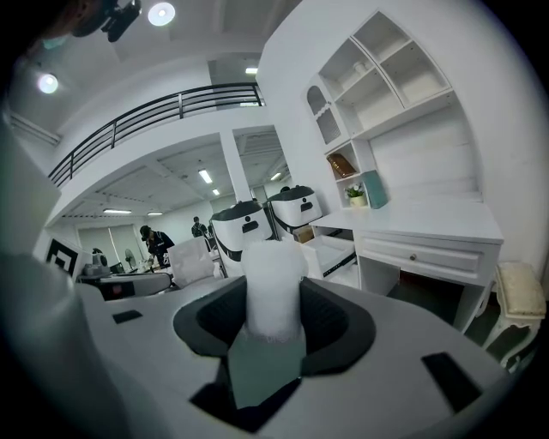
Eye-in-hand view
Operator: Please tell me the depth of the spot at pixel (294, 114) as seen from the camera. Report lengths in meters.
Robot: 1.466 meters
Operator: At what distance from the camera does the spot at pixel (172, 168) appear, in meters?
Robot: 2.629 meters
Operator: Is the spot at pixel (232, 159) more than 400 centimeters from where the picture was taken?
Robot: nope
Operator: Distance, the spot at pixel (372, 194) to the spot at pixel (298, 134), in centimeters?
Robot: 134.0 centimeters
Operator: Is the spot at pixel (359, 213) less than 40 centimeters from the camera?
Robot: nope
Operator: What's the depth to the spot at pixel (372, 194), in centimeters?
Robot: 72.8 centimeters
